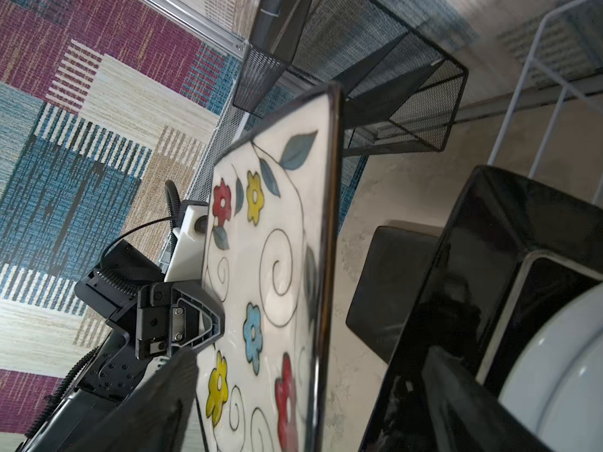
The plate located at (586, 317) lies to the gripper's right.
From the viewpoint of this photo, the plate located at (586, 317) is 0.132 meters away.
